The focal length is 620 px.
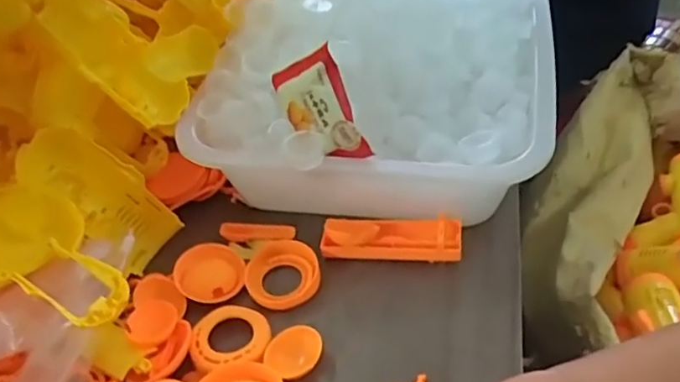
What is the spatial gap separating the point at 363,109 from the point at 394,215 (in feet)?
0.291

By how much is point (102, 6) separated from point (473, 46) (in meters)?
0.316

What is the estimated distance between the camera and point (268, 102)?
0.506 meters

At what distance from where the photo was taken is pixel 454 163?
441 millimetres

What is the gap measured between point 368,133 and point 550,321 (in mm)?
329

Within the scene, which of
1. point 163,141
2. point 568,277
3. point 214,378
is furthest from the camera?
point 568,277

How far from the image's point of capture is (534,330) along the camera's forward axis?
684 mm

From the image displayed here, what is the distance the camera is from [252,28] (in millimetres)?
543

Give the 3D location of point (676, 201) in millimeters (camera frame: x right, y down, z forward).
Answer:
(420, 13, 775)

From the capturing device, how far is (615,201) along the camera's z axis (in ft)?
2.452

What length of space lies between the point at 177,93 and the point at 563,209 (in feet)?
1.579

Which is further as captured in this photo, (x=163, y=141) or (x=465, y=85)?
(x=163, y=141)

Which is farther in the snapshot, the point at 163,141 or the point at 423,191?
the point at 163,141

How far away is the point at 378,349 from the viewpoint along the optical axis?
443 mm

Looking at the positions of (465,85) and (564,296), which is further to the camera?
(564,296)

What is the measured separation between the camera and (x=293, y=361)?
421 mm

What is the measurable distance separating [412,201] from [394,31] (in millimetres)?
143

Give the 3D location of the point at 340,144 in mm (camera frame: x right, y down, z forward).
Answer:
(0, -33, 449)

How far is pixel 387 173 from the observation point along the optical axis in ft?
1.451

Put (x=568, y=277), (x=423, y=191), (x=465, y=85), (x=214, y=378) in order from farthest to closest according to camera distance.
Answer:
(x=568, y=277) > (x=465, y=85) > (x=423, y=191) > (x=214, y=378)

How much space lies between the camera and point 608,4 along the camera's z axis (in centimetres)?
94.0

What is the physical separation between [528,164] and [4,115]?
1.388 feet

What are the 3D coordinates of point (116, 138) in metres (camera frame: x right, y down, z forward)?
(-0.209, -0.049, 0.579)
